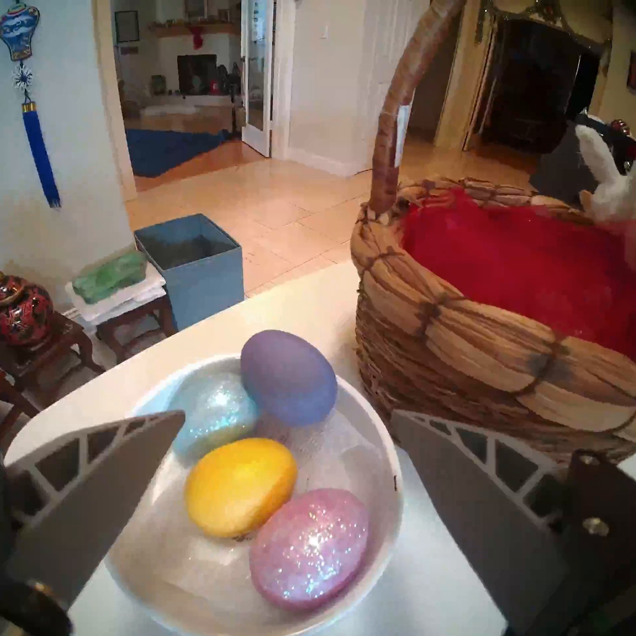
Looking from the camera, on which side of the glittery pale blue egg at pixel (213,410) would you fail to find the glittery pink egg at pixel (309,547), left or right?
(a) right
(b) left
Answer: (b)
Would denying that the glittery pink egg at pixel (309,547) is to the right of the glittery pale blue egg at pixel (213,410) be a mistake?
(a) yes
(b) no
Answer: (a)
